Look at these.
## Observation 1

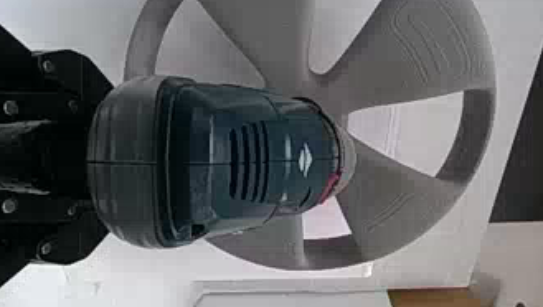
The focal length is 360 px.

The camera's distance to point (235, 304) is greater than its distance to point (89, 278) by seventy-five centimetres.
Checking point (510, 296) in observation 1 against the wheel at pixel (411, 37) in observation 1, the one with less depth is the wheel at pixel (411, 37) in observation 1.
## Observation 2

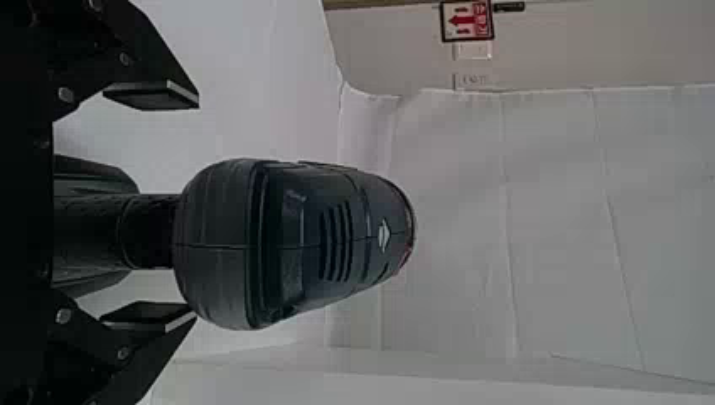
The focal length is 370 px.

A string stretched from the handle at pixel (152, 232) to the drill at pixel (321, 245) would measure seven centimetres.
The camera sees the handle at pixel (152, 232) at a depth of twelve centimetres.
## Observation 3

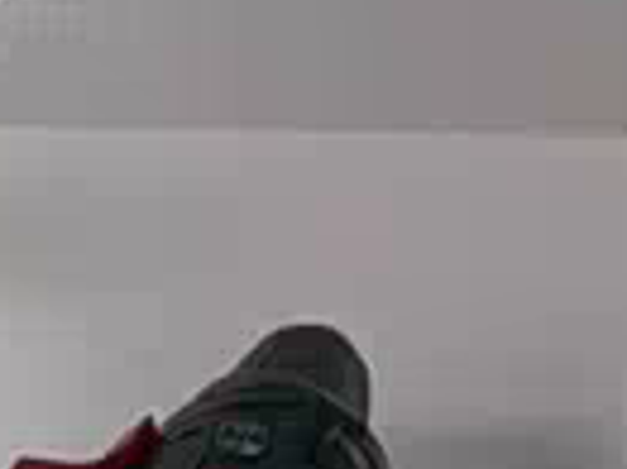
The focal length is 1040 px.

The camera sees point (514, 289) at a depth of thirty-six centimetres.
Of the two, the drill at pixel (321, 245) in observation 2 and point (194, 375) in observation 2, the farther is point (194, 375) in observation 2.
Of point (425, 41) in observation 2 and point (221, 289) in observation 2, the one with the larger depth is point (425, 41) in observation 2.
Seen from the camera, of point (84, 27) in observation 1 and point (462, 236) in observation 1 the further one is point (462, 236) in observation 1.
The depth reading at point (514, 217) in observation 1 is one hundred twenty-one centimetres.
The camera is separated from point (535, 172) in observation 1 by one hundred thirteen centimetres.
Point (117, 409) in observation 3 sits thirty-nine centimetres from the camera.
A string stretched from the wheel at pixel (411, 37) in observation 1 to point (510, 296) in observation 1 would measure one hundred sixty centimetres.
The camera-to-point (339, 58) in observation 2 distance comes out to one hundred twenty-three centimetres.
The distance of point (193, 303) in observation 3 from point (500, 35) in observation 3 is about eighteen centimetres.
